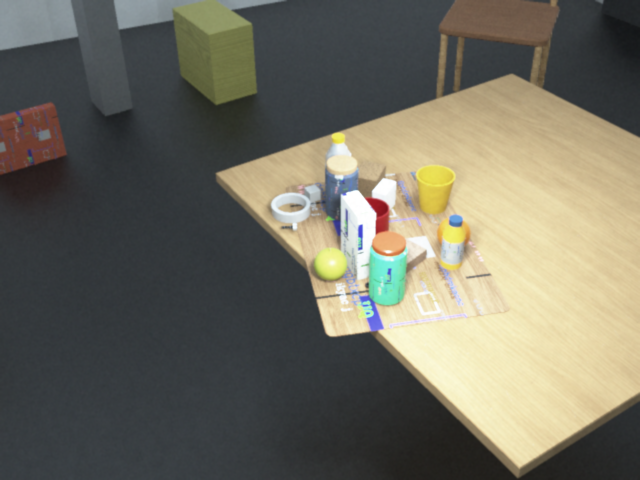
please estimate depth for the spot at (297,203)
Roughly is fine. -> Estimated at 6 ft.
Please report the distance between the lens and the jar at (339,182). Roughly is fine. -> It's roughly 6 ft from the lens.
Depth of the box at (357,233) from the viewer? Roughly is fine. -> The camera is 5 ft from the box at (357,233).
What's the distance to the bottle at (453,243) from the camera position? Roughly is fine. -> I'd estimate 6 ft.
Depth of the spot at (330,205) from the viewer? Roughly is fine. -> 6 ft or so.
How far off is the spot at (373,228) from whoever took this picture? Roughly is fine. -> The spot at (373,228) sits about 5 ft away.
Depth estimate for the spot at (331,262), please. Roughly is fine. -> Depth: 5 ft.
